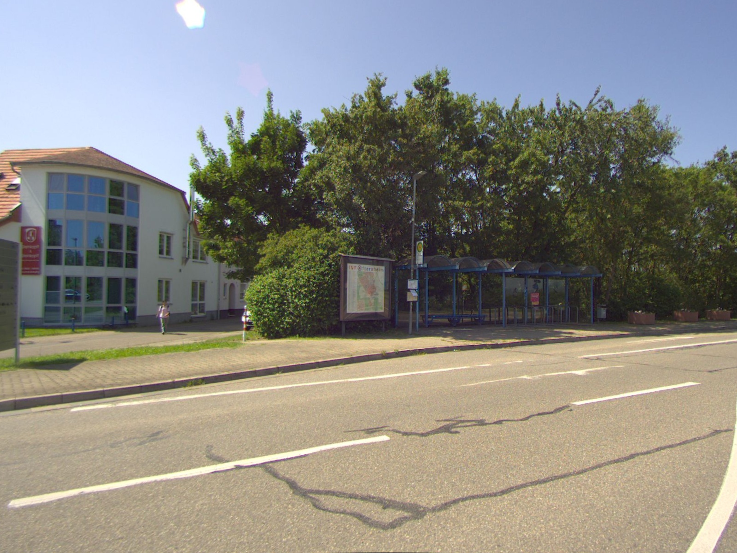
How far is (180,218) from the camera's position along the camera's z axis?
30808mm

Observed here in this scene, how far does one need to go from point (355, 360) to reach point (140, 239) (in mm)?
21302

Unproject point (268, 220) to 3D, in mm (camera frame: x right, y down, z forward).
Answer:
(-4815, -2572, 22255)

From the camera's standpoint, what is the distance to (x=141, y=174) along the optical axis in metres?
26.4

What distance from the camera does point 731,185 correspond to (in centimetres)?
2861

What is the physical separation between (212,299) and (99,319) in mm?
10317

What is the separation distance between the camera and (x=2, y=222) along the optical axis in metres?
24.1

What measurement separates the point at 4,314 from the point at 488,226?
1690 cm

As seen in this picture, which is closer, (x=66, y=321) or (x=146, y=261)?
(x=66, y=321)

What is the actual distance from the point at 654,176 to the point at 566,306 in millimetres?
7127

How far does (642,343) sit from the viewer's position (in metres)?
13.3

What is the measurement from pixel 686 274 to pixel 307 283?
2845 cm

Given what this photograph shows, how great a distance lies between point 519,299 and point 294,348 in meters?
15.3

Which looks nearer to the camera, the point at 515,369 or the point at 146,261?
the point at 515,369

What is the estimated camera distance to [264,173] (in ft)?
58.8

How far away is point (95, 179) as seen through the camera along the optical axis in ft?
82.5

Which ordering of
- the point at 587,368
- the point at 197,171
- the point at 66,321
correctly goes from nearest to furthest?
the point at 587,368
the point at 197,171
the point at 66,321

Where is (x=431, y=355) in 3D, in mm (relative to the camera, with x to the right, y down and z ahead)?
(1561, 1863, 11127)

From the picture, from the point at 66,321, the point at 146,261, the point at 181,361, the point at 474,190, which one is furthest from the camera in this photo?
the point at 146,261

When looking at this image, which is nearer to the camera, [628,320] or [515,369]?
[515,369]

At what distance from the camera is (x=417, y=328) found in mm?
16341

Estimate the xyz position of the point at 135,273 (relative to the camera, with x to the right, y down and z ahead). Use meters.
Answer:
(-13.33, -0.12, 26.65)

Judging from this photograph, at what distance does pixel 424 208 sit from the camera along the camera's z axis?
55.6 ft
